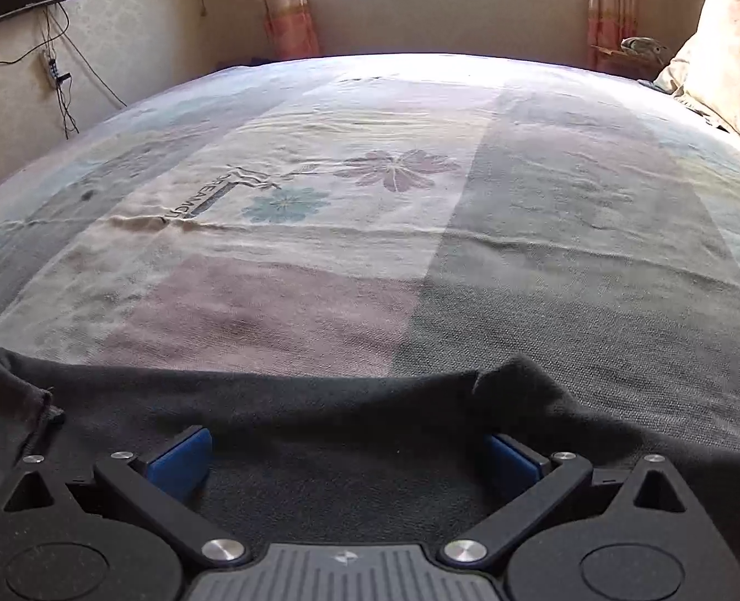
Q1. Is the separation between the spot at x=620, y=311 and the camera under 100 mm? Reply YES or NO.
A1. NO

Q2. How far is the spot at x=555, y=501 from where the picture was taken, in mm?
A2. Approximately 72 mm.

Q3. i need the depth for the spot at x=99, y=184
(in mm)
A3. The spot at x=99, y=184 sits about 465 mm away.

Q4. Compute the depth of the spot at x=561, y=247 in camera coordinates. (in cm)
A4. About 24.9 cm from the camera.

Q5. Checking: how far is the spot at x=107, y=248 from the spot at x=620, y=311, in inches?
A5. It comes to 15.3 in.

